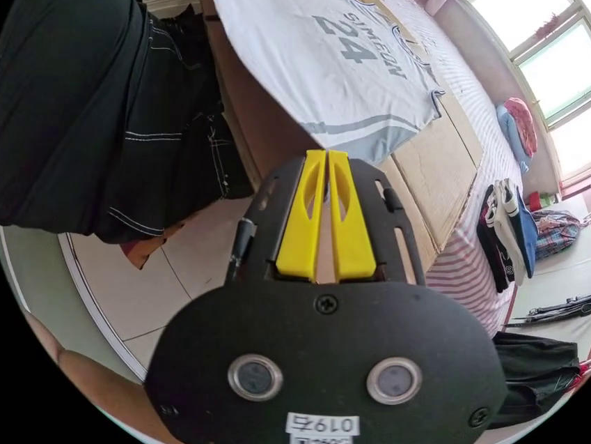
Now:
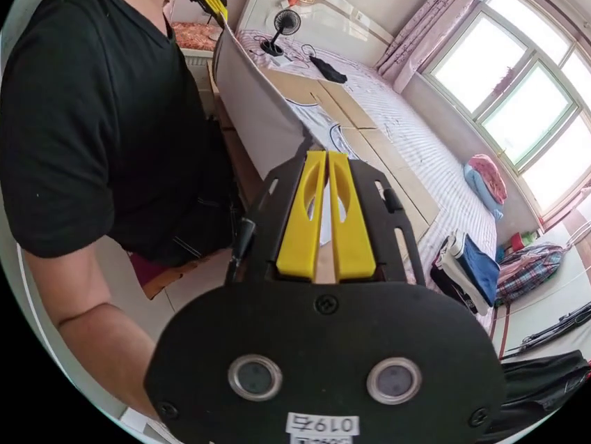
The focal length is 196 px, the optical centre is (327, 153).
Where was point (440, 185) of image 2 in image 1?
[480, 123]
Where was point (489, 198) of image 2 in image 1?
[519, 148]
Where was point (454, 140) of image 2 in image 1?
[488, 77]
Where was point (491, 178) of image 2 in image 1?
[524, 126]
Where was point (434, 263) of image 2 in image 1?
[483, 218]
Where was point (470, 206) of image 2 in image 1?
[504, 153]
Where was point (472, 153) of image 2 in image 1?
[507, 96]
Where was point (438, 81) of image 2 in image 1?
[476, 10]
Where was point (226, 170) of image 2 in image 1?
[207, 74]
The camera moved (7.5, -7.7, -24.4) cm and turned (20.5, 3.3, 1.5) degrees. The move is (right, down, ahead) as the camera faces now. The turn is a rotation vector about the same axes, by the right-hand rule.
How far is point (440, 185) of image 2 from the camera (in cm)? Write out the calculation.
Match in image 1: (480, 123)
Lens distortion: too large to triangulate
Depth ≈ 139.4 cm
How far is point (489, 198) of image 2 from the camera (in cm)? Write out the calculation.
Match in image 1: (519, 148)
Lens distortion: too large to triangulate
Depth ≈ 167.9 cm
